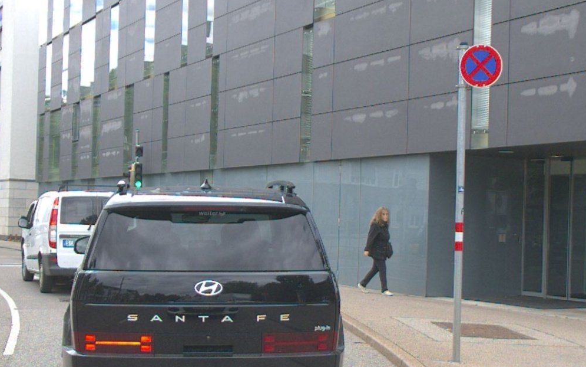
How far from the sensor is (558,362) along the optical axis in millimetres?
9888

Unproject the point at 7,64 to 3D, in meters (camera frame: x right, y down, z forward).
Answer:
(-16.45, -6.51, 54.32)

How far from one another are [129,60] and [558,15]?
21.9 metres

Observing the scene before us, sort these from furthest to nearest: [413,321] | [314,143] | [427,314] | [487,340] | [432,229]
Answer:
[314,143] → [432,229] → [427,314] → [413,321] → [487,340]

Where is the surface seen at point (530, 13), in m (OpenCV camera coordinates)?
(4.12, -2.79, 16.78)

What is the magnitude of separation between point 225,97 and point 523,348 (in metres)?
18.0

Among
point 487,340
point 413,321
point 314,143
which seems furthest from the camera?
point 314,143

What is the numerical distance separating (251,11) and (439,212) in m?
9.68

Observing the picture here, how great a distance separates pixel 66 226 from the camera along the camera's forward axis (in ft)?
56.5

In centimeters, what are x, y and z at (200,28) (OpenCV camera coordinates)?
(-288, -458, 2961)

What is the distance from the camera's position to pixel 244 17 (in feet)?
88.1

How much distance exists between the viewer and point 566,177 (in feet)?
68.1

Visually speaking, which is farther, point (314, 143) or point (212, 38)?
point (212, 38)

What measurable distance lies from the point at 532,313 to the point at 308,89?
31.4ft

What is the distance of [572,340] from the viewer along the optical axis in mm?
11775

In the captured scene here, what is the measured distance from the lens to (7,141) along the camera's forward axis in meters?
53.6

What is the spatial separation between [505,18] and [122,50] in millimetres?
21421

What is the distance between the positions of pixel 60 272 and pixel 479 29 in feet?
29.2

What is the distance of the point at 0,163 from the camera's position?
181ft

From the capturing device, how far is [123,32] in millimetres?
36109

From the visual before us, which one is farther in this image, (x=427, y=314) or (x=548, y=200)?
(x=548, y=200)

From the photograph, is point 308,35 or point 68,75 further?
point 68,75

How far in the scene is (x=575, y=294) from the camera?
780 inches
